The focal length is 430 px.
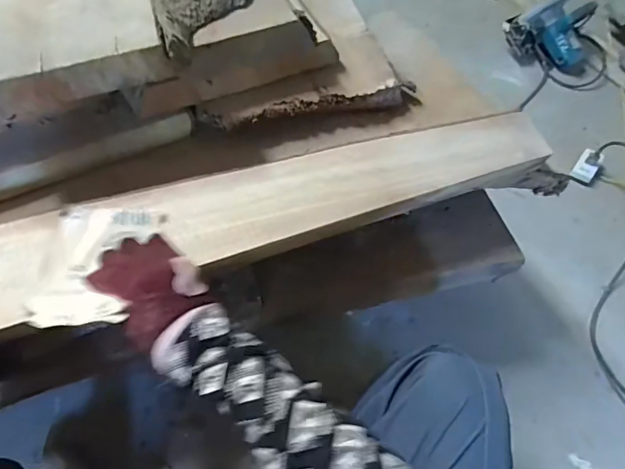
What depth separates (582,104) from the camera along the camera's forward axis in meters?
1.381

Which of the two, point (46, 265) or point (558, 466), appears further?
point (558, 466)

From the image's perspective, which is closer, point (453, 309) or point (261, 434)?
point (261, 434)

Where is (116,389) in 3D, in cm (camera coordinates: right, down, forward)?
(-37.3, 29.4, 79.3)

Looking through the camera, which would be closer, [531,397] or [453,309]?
[531,397]

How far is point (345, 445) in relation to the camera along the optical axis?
32.4 cm

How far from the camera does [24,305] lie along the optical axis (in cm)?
41.5

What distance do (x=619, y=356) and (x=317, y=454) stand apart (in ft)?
3.028

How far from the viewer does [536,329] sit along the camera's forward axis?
40.66 inches

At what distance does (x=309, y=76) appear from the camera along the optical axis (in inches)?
23.46

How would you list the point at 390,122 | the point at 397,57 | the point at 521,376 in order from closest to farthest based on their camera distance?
the point at 390,122
the point at 397,57
the point at 521,376

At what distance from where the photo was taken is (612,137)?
1282 millimetres

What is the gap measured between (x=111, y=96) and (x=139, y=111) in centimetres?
5.4

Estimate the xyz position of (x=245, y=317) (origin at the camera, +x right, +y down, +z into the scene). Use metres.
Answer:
(-0.091, 0.111, 0.574)

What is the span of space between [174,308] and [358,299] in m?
0.340

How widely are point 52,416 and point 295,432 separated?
2.198 feet

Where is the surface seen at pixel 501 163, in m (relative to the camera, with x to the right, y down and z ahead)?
(0.239, -0.091, 0.567)

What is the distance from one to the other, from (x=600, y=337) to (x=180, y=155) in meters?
0.955

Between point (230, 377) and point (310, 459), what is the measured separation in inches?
3.51

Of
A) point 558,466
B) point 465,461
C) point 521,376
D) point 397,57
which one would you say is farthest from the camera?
point 521,376

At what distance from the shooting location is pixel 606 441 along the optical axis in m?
0.876

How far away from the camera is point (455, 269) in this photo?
64.7 centimetres

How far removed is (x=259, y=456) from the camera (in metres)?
0.337
